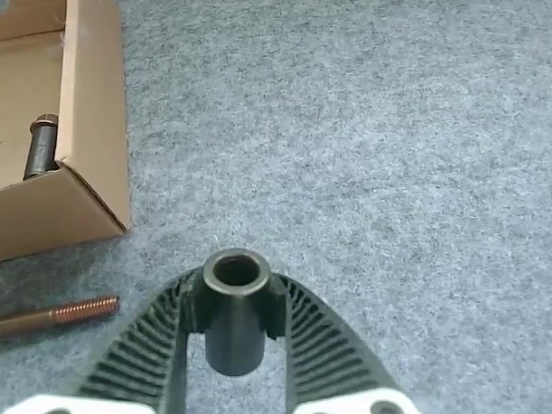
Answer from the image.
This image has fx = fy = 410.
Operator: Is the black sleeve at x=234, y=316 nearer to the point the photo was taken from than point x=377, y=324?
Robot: Yep
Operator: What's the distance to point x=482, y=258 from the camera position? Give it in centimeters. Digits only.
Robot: 19.1
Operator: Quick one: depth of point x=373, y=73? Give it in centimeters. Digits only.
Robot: 25.1
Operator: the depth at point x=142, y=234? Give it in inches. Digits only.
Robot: 8.3
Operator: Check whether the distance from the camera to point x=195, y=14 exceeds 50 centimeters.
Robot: Nope
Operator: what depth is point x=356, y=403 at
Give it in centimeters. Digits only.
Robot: 7.6
